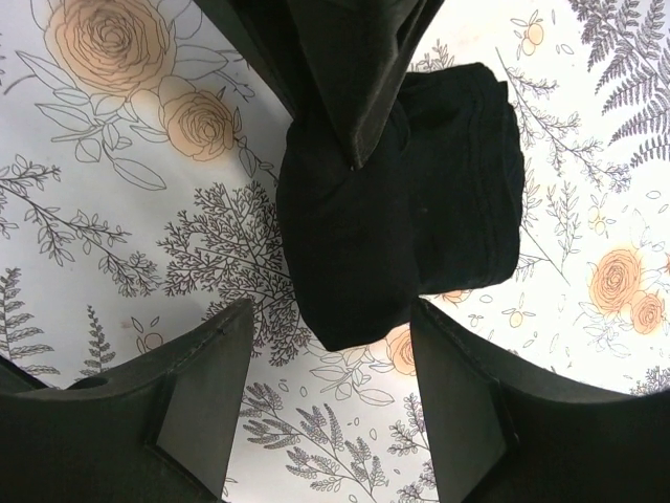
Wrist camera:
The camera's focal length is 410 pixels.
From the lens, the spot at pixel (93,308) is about 16.1 cm away.
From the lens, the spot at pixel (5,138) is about 14.3 cm away.
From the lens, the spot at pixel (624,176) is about 23.9 cm away.
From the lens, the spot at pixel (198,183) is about 16.6 cm away.
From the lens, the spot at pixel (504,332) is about 22.9 cm away.
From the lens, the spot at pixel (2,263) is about 14.9 cm away.
